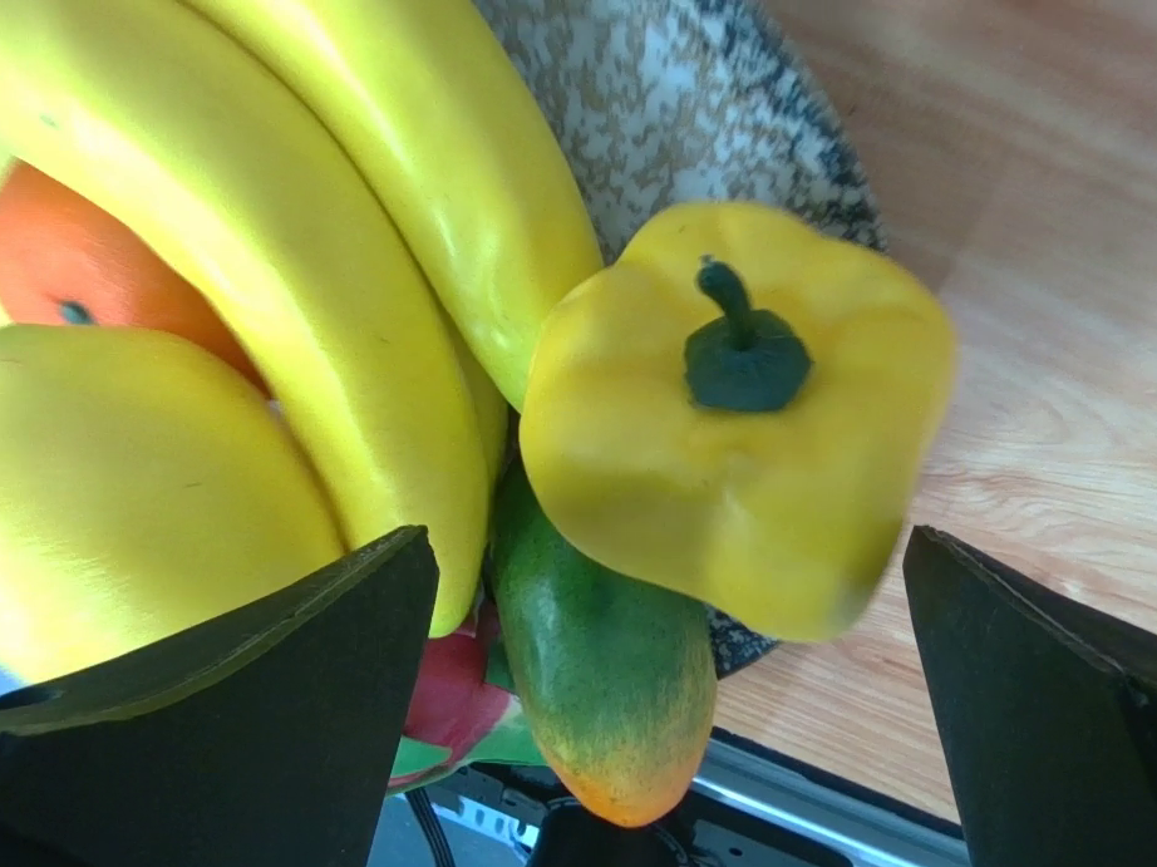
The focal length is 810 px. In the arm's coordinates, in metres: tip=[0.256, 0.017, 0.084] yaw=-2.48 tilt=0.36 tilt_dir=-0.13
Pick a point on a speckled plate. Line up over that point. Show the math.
Speckled plate: pixel (708, 114)
Where the gripper would land: (745, 348)
Error right in the picture: about -0.007 m
Error up in the picture: about 0.061 m
Picture right, in the arm's axes = (cos(yaw), sin(yaw)) = (cos(-2.48), sin(-2.48)) = (-0.789, -0.614)
Picture up, in the arm's axes = (-sin(yaw), cos(yaw)) = (0.614, -0.789)
Move = error right * picture right + error up * picture up = -0.007 * (-0.789, -0.614) + 0.061 * (0.614, -0.789) = (0.043, -0.044) m
Goal = tip + move = (0.256, 0.017) + (0.043, -0.044) = (0.299, -0.027) m
Distance to move = sqrt(0.043^2 + (-0.044)^2) = 0.062 m
Lined up before the move (within 0.02 m)? 0.062 >= 0.02, so no
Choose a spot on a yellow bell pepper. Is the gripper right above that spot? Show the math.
Yellow bell pepper: pixel (738, 423)
Where the gripper would land: (745, 348)
Error right in the picture: about 0.014 m
Error up in the picture: about 0.035 m (measured in the arm's xy plane; from this camera angle, the point appears below the landing spot)
Picture right, in the arm's axes = (cos(yaw), sin(yaw)) = (cos(-2.48), sin(-2.48)) = (-0.789, -0.614)
Picture up, in the arm's axes = (-sin(yaw), cos(yaw)) = (0.614, -0.789)
Move = error right * picture right + error up * picture up = 0.014 * (-0.789, -0.614) + 0.035 * (0.614, -0.789) = (0.010, -0.036) m
Goal = tip + move = (0.256, 0.017) + (0.010, -0.036) = (0.266, -0.019) m
Distance to move = sqrt(0.010^2 + (-0.036)^2) = 0.037 m
Lined up (within 0.02 m)? 0.037 >= 0.02, so no
